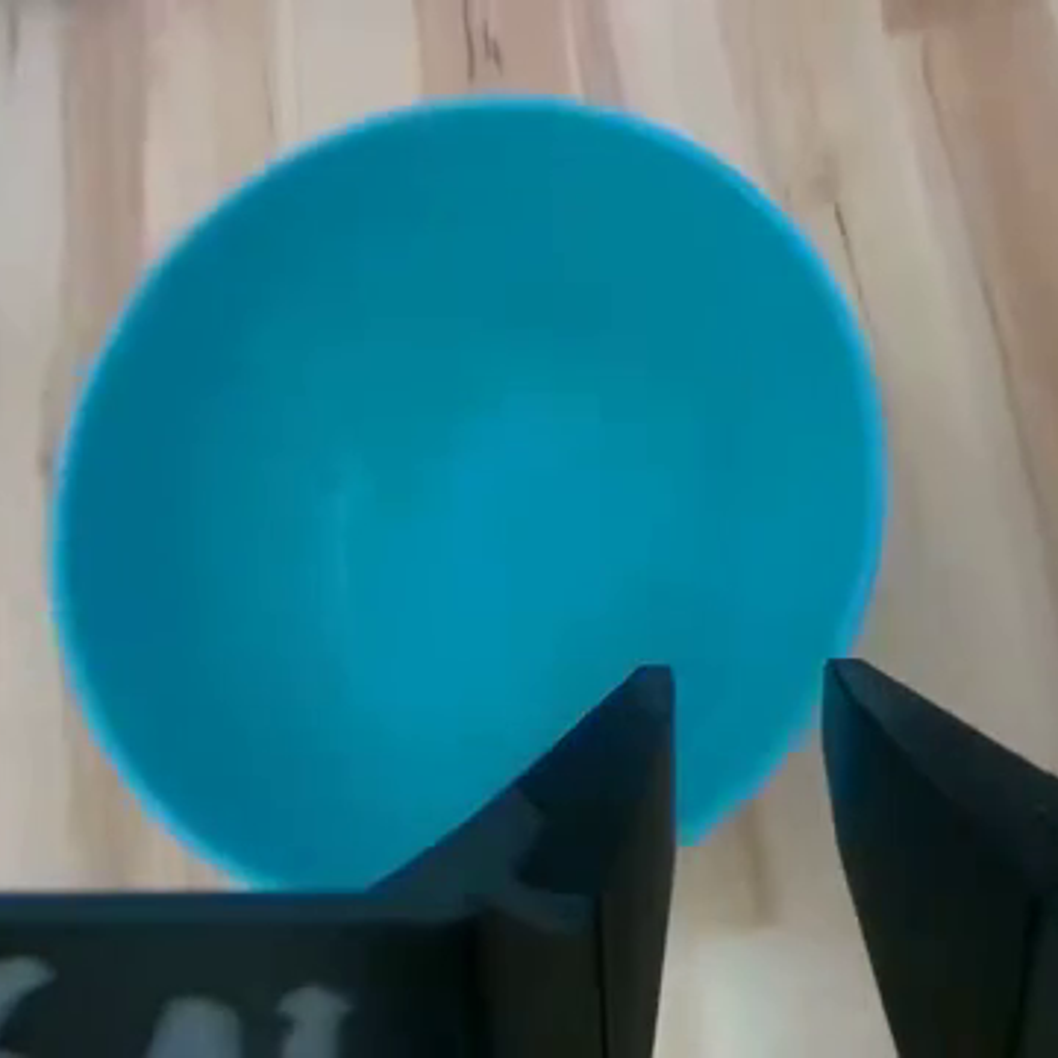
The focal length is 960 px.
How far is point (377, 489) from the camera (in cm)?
22.6
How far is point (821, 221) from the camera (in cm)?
24.6
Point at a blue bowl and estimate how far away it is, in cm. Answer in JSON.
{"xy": [474, 465], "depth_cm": 23.1}
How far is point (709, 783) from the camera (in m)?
0.15
